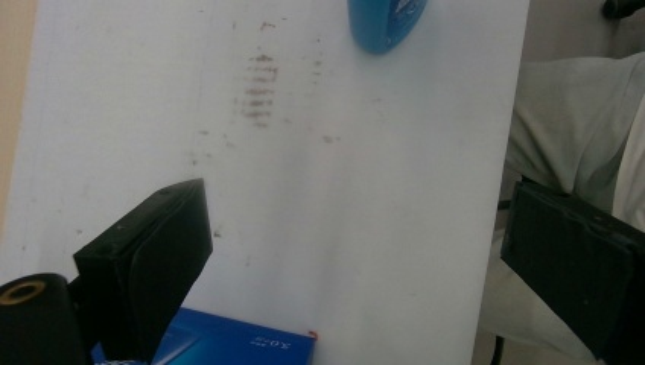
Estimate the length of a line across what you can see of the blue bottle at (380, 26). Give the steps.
Real size ≈ 5.7 cm
Edge pixels: (350, 26), (413, 26)
Size in the image = 413 − 350 = 63 px
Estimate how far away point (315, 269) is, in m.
0.316
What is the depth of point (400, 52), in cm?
31.1
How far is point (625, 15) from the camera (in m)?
0.898
